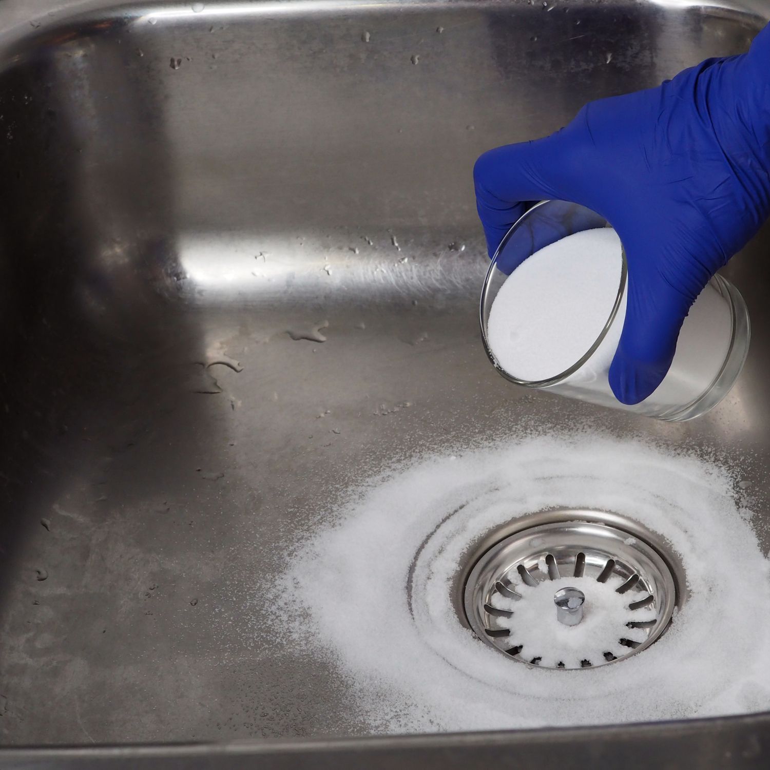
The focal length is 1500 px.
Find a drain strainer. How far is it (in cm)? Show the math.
Pixel: (570, 592)
Edge pixels: (463, 598), (674, 588)
Size in the image = sqrt((674 - 463)^2 + (598 - 588)^2) = 211 px
True size ≈ 8.1 cm
Distance = focal length * true size / size in the image = 1500 * 8.1 / 211 = 57.6 cm
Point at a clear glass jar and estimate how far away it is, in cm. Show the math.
Pixel: (590, 372)
Edge pixels: (496, 251), (732, 383)
Size in the image = sqrt((732 - 496)^2 + (383 - 251)^2) = 270 px
True size ≈ 9.6 cm
Distance = focal length * true size / size in the image = 1500 * 9.6 / 270 = 53.3 cm
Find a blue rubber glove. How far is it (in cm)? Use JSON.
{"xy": [674, 183], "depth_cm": 51.6}
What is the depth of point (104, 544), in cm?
57.3
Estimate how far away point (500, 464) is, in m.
0.605
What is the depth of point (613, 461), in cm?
60.3
